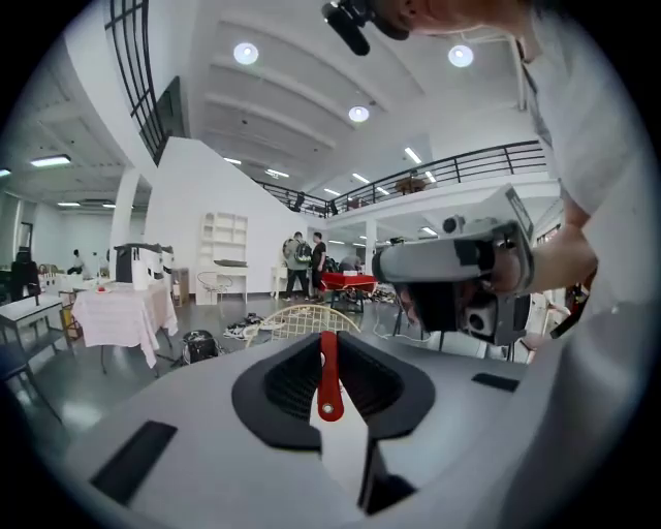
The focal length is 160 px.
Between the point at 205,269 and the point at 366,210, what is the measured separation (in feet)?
14.650

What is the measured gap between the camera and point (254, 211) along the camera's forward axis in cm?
326.7

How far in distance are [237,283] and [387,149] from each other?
6.564 m

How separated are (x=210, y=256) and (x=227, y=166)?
2.046 metres

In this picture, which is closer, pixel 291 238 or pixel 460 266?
pixel 460 266

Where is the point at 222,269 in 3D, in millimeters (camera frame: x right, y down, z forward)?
(-1992, 168, 2618)

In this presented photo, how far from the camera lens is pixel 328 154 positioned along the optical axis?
18.595ft

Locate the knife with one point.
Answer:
[328,373]

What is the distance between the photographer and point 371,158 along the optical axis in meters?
5.574

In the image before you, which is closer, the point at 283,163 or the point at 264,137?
the point at 264,137

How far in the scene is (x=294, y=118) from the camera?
13.221 ft

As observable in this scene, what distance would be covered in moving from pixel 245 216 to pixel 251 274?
128.7 centimetres

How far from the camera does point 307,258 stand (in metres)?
3.239

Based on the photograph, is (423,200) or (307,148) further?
(307,148)

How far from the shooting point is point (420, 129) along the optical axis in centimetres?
368.2

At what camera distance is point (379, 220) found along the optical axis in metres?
4.665

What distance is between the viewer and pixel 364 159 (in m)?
5.678

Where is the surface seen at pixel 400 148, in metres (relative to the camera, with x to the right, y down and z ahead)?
(2.689, -4.178, 4.749)
